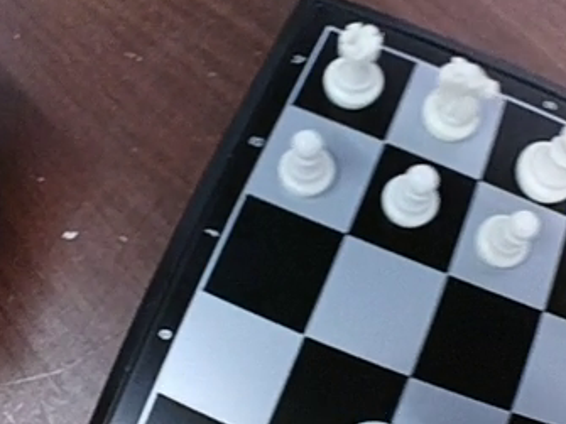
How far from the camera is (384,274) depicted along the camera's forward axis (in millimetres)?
160

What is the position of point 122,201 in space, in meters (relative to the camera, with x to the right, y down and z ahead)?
(-0.054, -0.003, 0.188)

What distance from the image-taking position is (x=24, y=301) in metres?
0.18

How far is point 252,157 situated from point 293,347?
0.06 meters

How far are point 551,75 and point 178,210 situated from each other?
0.473ft

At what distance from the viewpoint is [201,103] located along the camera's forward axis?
19.7 centimetres

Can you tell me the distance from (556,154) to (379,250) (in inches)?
2.27

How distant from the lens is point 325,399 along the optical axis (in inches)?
5.95

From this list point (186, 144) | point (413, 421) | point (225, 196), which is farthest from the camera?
point (186, 144)

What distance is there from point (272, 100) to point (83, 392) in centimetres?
11.0

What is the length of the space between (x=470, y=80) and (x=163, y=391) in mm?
121

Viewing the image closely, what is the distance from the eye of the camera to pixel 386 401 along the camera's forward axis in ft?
0.49

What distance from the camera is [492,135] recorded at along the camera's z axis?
0.562 ft

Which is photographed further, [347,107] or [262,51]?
[262,51]

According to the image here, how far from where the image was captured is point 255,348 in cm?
15.6

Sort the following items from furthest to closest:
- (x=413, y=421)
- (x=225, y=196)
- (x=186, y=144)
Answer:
(x=186, y=144)
(x=225, y=196)
(x=413, y=421)

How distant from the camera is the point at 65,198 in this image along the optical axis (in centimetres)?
18.9

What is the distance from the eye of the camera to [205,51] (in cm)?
20.3

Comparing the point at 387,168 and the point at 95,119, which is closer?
the point at 387,168

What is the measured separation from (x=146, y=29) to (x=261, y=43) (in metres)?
0.04

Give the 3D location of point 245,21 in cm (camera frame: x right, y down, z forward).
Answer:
(-1.5, -7.1, 20.6)

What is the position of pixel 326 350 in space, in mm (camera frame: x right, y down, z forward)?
(12, 38, 155)

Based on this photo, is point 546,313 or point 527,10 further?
point 527,10
